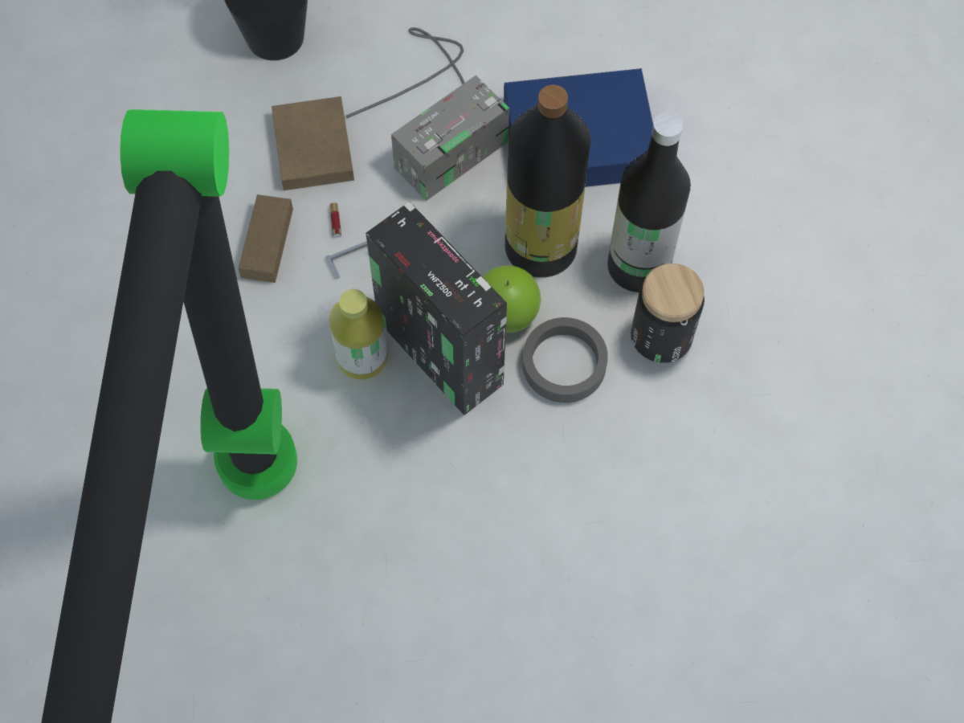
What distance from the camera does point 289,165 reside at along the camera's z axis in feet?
5.99

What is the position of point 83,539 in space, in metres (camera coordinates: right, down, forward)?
(-0.308, 0.138, 1.155)

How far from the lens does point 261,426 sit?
1.54 m

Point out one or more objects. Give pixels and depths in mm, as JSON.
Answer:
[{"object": "box", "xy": [312, 143], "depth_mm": 1838}]

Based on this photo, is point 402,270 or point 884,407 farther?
point 884,407

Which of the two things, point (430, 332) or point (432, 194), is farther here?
point (432, 194)

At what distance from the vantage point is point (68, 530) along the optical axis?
1654 mm

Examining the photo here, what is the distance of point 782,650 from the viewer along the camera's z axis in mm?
1601

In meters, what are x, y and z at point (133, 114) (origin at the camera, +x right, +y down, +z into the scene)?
(-0.279, -0.198, 1.197)

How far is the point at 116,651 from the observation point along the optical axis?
115.5cm

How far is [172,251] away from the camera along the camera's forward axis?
3.887 ft

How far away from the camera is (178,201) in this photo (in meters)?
1.19

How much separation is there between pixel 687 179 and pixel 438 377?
357 mm

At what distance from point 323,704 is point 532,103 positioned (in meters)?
0.76

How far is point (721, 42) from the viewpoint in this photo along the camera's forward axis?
1.93 metres

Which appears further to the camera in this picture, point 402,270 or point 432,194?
point 432,194

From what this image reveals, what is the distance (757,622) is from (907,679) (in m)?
0.17

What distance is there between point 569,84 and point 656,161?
32.6 centimetres
